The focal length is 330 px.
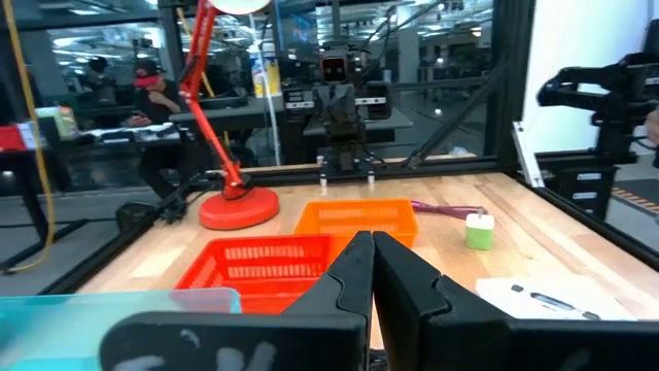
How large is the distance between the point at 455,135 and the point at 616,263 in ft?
1.73

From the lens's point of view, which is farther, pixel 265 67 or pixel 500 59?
pixel 265 67

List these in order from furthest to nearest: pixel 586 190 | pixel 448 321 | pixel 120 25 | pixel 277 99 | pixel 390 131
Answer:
pixel 120 25, pixel 277 99, pixel 390 131, pixel 586 190, pixel 448 321

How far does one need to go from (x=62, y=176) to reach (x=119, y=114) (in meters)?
0.92

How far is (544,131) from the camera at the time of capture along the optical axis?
808mm

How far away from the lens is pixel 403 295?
70 mm

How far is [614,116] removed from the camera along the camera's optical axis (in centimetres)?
69.3

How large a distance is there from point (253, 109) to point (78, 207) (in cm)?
293.6

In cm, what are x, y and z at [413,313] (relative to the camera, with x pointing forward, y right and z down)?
(6.4, 1.6, 2.4)

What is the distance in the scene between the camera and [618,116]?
68.9 cm

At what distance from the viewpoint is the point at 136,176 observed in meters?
3.27

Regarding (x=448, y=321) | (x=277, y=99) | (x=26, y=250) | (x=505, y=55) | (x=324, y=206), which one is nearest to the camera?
(x=448, y=321)

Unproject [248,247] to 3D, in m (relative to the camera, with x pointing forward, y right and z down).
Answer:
(0.407, -0.102, 0.072)

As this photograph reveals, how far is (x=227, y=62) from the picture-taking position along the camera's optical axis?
2.78 meters

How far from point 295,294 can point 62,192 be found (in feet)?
13.51

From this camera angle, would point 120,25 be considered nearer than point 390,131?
No

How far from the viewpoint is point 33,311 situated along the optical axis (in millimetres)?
312

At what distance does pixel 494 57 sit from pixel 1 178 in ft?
13.48

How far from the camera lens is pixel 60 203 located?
3202 mm

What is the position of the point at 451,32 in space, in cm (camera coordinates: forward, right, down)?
(302.8, 108.8, -143.0)

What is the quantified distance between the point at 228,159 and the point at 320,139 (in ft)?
1.62

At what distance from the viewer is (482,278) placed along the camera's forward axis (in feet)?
1.28
